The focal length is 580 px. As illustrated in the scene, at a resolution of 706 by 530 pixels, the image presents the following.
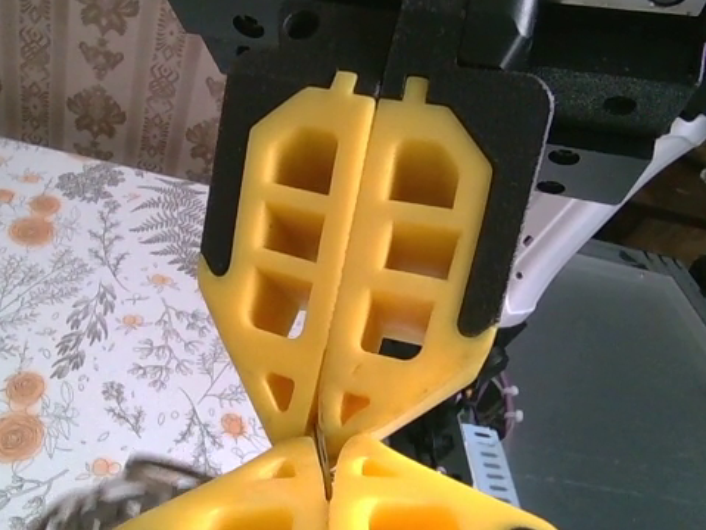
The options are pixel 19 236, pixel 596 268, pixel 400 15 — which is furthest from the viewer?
pixel 596 268

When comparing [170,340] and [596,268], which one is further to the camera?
[596,268]

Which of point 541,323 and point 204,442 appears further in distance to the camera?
point 541,323

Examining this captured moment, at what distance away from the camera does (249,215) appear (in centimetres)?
9.5

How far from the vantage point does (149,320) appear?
1.678 ft

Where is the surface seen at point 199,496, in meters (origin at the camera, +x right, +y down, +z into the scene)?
(-0.019, 0.029, 0.072)

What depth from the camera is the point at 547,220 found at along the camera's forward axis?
16.80 inches

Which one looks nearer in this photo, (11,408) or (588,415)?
(11,408)

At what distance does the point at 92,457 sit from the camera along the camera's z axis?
41.0 cm

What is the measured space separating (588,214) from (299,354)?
1.246ft

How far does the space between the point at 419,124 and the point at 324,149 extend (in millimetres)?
16

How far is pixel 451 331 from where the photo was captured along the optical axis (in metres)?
0.089

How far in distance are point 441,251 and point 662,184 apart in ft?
4.534

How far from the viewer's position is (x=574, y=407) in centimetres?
63.4

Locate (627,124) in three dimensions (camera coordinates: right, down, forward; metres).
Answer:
(0.056, -0.029, 0.120)

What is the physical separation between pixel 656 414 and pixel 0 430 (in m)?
0.665

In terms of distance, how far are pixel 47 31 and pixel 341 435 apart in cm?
65.7

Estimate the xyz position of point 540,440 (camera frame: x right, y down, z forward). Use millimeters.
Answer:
(186, 175, 583)

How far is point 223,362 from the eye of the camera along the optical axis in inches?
20.08

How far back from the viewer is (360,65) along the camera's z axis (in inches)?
3.69

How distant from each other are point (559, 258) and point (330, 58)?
1.249 ft

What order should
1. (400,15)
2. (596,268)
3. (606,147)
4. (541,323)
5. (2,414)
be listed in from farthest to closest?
(596,268) > (541,323) > (2,414) > (606,147) > (400,15)

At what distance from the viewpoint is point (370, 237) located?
0.092 m
